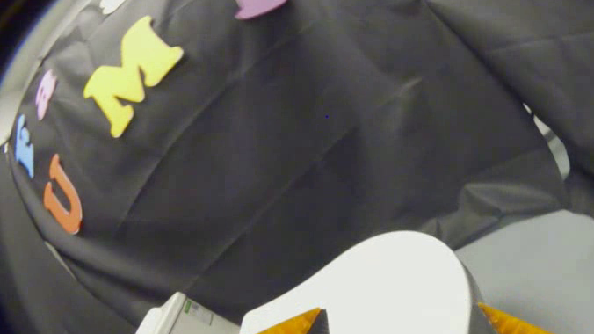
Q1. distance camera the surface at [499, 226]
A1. 0.811 metres

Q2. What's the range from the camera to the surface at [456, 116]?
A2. 0.770 metres

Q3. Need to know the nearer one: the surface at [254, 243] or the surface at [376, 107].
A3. The surface at [376, 107]

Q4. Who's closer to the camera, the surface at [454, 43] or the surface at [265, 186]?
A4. The surface at [454, 43]

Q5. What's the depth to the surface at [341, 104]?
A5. 0.877 metres

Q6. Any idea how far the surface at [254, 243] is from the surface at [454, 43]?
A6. 1.012 metres

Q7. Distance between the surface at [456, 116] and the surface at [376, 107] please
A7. 0.256 metres

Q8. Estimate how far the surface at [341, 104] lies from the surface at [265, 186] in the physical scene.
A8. 0.390 metres

